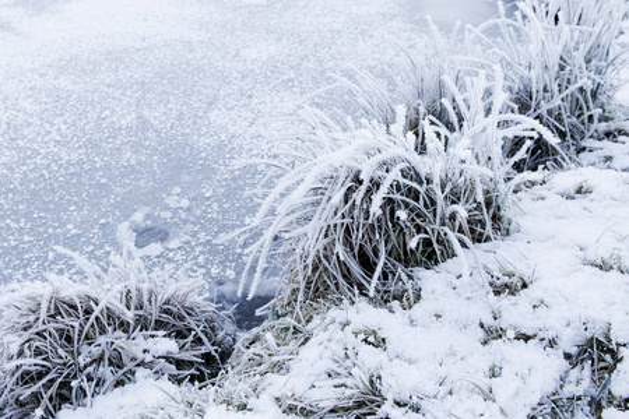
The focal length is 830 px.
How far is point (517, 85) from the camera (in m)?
1.884
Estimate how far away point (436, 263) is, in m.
1.510
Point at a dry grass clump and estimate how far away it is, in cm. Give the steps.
Location: (389, 196)
Edges: (243, 277), (537, 123)
Span in the image = √((537 - 243)² + (277 - 123)²) = 332 px
True span ≈ 60.0 cm
Distance from the camera = focal length × true span / span in the image = 830 × 60.0 / 332 = 150.0 cm
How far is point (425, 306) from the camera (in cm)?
141.4
